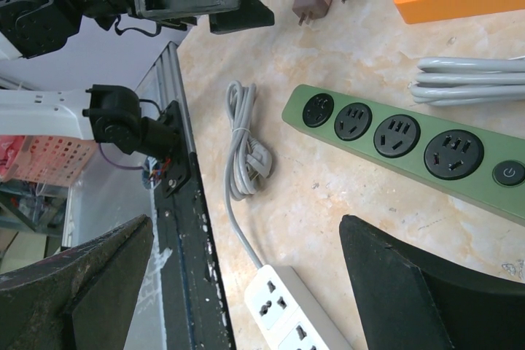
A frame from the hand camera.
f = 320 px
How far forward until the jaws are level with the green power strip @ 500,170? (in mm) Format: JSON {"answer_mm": 47}
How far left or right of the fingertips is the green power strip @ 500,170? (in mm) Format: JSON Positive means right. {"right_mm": 155}
